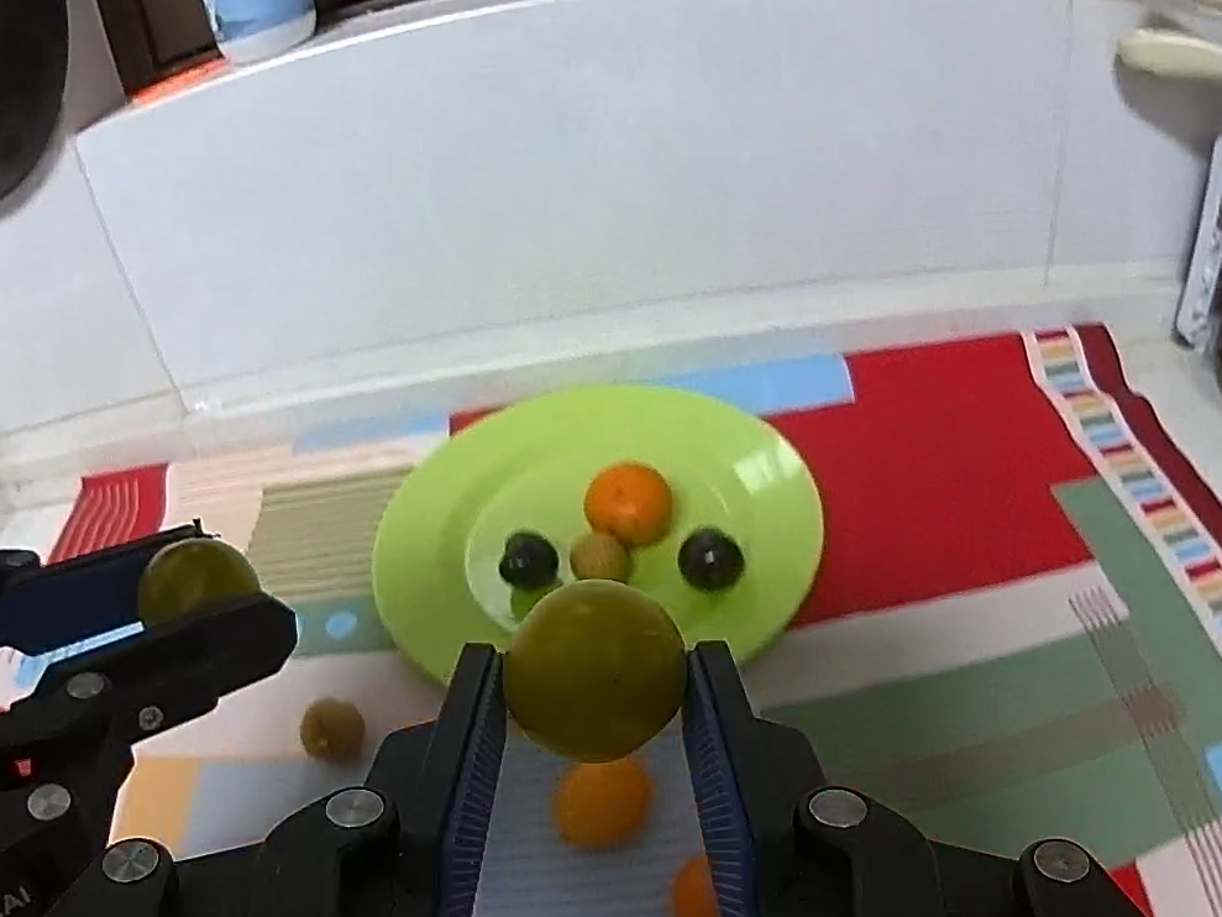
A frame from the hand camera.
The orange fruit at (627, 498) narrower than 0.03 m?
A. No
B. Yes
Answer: A
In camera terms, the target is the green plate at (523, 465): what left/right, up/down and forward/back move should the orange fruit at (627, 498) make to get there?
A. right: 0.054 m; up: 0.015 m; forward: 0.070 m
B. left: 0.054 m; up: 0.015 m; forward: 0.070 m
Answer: B
